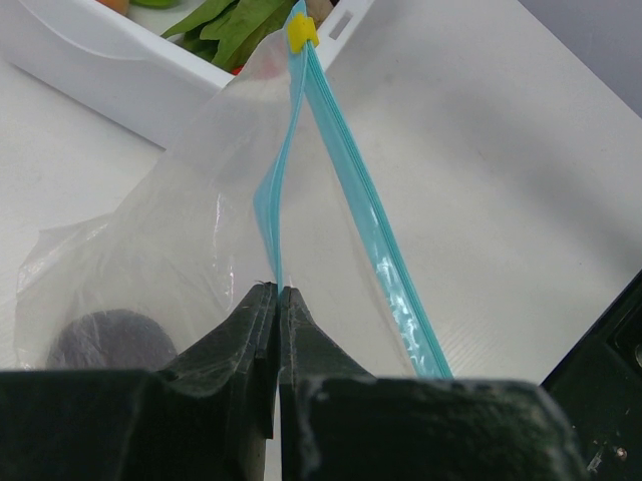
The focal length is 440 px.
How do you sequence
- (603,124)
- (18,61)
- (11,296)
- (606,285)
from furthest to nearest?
(603,124) → (606,285) → (18,61) → (11,296)

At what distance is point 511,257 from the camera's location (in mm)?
469

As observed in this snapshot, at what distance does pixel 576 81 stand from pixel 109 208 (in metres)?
0.648

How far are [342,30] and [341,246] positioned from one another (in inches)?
7.27

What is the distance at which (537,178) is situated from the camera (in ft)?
1.750

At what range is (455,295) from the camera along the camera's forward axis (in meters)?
0.428

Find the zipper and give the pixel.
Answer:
(364, 218)

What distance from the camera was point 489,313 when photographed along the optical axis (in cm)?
43.1

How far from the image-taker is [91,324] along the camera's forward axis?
0.314 m

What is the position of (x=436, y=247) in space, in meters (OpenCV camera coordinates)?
(0.115, 0.007, 0.446)

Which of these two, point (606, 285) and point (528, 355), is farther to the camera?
point (606, 285)

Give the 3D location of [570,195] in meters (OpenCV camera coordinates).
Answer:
(0.297, -0.053, 0.538)

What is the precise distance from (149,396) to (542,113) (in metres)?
0.658

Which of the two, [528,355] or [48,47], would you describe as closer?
[48,47]

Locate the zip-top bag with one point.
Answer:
(164, 220)

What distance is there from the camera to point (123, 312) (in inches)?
12.83

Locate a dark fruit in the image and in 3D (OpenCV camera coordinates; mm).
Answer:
(108, 340), at (-158, 74, 313)

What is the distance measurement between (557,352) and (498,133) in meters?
0.265

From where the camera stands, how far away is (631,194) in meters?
0.574

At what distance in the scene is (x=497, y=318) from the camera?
431mm
